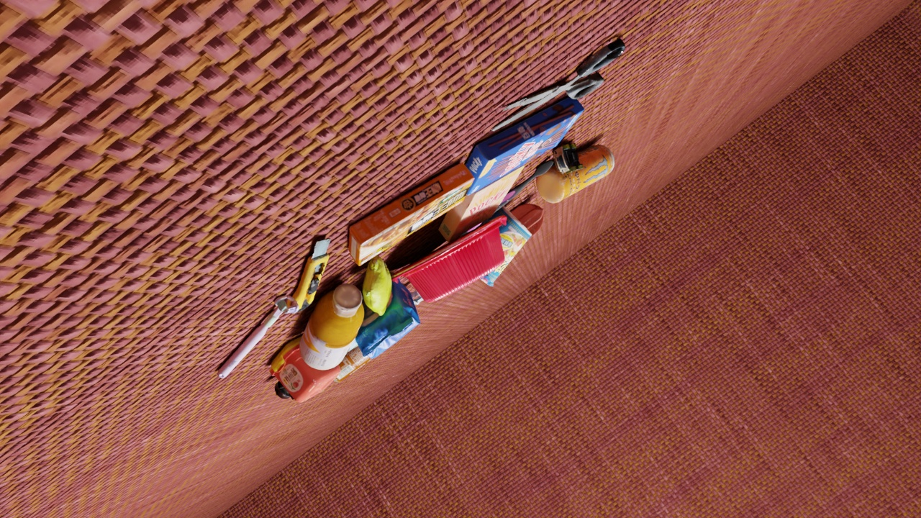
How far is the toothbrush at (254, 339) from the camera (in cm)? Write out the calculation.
Opposite edges: (217, 374), (296, 301)
Physical span across the line of sight ≈ 13.2 cm
Apparent span = √((296 − 217)² + (374 − 301)²) = 108 px
Focal length ≈ 660 px
Depth = focal length × physical span ÷ apparent span = 660 × 13.2 ÷ 108 = 80.7 cm
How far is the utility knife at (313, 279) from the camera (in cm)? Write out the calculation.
Opposite edges: (327, 238), (297, 311)
Physical span across the line of sight ≈ 8.9 cm
Apparent span = √((327 − 297)² + (311 − 238)²) = 79 px
Depth = focal length × physical span ÷ apparent span = 660 × 8.9 ÷ 79 = 74.4 cm
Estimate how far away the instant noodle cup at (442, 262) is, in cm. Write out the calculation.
Opposite edges: (393, 281), (506, 221)
Physical span across the line of sight ≈ 18.8 cm
Apparent span = √((506 − 393)² + (281 − 221)²) = 128 px
Depth = focal length × physical span ÷ apparent span = 660 × 18.8 ÷ 128 = 96.9 cm
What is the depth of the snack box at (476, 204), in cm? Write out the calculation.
Opposite edges: (439, 227), (519, 175)
Physical span across the line of sight ≈ 13.0 cm
Apparent span = √((519 − 439)² + (227 − 175)²) = 95 px
Depth = focal length × physical span ÷ apparent span = 660 × 13.0 ÷ 95 = 90.3 cm
